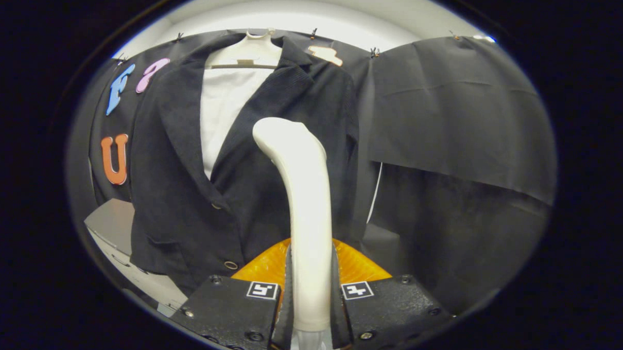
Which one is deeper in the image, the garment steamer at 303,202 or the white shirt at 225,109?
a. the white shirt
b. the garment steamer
a. the white shirt
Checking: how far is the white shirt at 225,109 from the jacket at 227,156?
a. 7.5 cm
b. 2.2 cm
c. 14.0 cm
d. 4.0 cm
a. 7.5 cm
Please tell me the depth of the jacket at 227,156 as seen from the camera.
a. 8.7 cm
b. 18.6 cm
b. 18.6 cm
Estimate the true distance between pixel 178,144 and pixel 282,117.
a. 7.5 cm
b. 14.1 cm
b. 14.1 cm
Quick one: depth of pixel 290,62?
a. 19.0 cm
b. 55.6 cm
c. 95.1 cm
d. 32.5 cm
a. 19.0 cm
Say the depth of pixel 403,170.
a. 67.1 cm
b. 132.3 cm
a. 67.1 cm
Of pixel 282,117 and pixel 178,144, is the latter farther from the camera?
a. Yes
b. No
b. No
